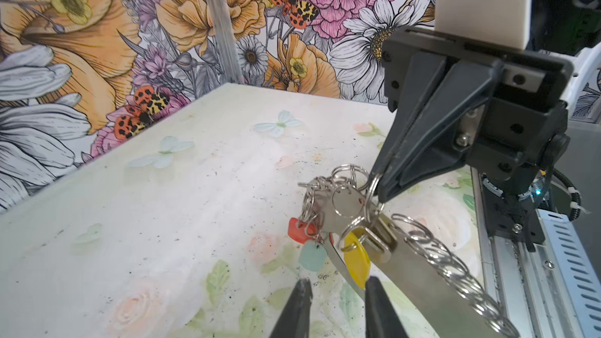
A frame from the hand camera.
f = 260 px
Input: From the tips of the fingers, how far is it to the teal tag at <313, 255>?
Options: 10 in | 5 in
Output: 10 in
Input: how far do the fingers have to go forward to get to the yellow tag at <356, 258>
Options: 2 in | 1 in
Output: 1 in
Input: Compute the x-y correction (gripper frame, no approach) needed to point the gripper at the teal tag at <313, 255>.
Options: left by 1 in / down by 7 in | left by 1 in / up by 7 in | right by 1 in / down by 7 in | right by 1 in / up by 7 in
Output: left by 1 in / down by 7 in
